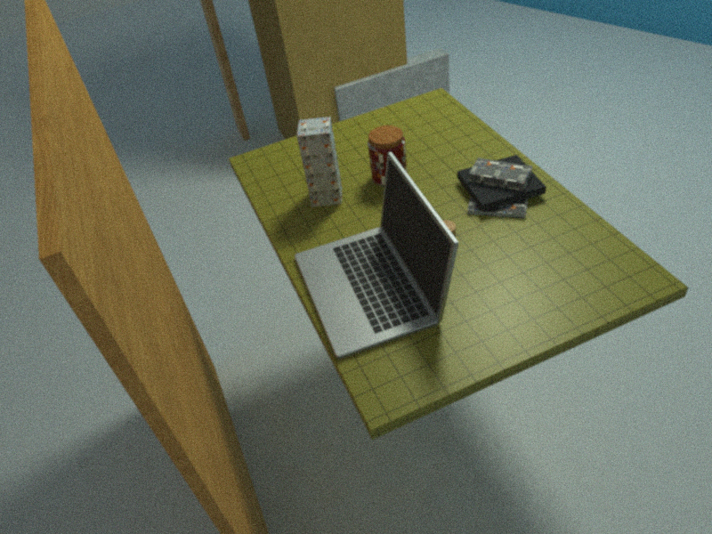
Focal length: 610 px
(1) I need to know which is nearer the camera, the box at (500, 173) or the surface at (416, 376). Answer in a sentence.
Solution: Of the box at (500, 173) and the surface at (416, 376), the lower depth value goes to the surface at (416, 376).
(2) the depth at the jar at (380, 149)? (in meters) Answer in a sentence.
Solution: The estimated depth of the jar at (380, 149) from the camera is 1.40 m.
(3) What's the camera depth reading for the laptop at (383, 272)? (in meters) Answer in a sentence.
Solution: The distance from the camera to the laptop at (383, 272) is 1.25 m.
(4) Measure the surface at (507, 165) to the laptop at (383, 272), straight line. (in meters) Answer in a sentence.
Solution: In the real scene, the surface at (507, 165) and the laptop at (383, 272) are separated by 0.40 m, point to point.
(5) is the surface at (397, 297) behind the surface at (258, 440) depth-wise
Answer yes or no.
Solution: No.
